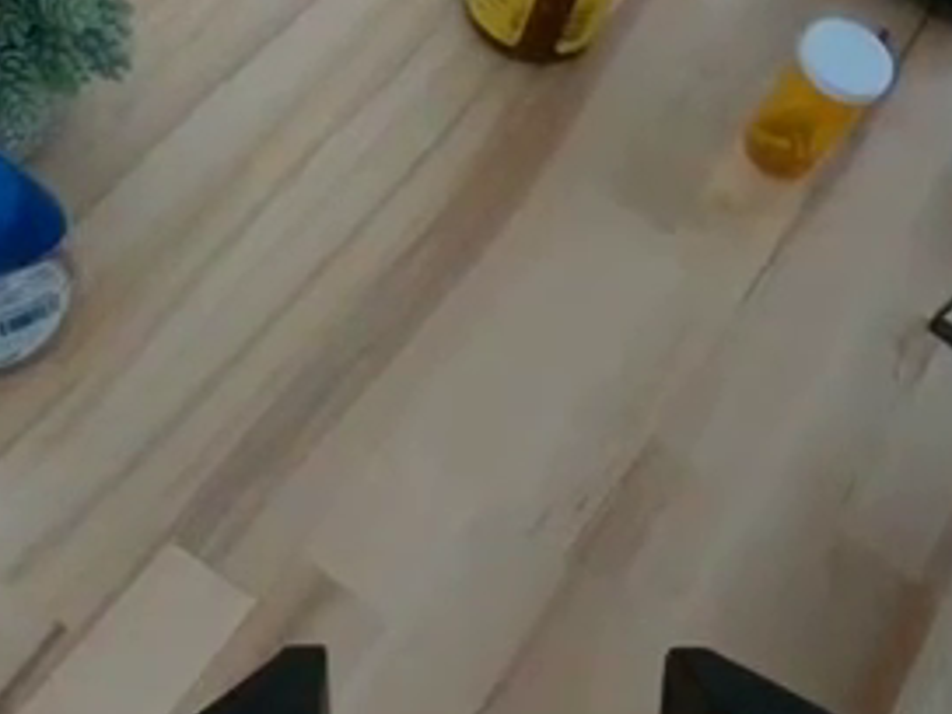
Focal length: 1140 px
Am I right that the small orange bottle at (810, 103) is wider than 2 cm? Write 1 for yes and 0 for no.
1
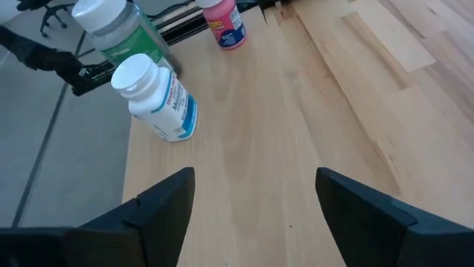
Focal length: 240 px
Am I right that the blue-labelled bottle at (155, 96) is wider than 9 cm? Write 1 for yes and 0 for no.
0
